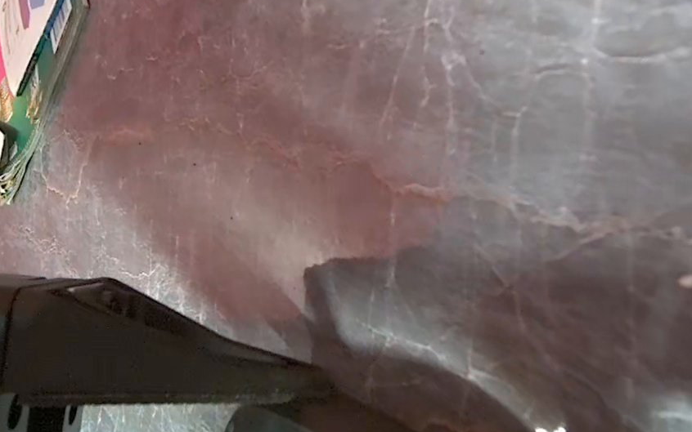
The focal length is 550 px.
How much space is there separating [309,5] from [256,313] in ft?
0.329

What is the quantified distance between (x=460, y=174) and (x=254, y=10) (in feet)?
0.362

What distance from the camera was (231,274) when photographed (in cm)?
20.9

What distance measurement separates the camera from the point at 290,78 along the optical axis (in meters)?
0.186

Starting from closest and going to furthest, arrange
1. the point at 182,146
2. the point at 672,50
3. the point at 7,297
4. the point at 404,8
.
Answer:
the point at 672,50
the point at 7,297
the point at 404,8
the point at 182,146

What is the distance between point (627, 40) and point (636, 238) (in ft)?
0.121

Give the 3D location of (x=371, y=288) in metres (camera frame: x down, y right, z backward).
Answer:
(0.019, 0.008, -0.157)

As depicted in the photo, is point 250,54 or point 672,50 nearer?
point 672,50

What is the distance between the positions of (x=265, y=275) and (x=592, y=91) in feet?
0.401

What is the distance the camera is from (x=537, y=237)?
0.120 meters

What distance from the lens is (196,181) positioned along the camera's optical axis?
0.231 meters

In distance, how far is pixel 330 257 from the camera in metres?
0.170

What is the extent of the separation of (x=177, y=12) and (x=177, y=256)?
101 mm

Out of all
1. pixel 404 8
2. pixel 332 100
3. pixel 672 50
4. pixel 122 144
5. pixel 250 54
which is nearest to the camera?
pixel 672 50

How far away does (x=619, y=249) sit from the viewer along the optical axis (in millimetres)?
107

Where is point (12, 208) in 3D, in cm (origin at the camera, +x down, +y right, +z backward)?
(-0.6, -25.9, -44.1)

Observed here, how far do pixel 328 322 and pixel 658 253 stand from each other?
96mm

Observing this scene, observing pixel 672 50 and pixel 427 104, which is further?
pixel 427 104

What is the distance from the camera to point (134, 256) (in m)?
0.274

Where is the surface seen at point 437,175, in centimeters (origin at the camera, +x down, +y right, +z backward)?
(-1.0, 2.4, -14.1)

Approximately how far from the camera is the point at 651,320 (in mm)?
103

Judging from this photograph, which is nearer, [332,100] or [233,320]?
[332,100]

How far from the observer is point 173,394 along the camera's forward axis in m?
0.136
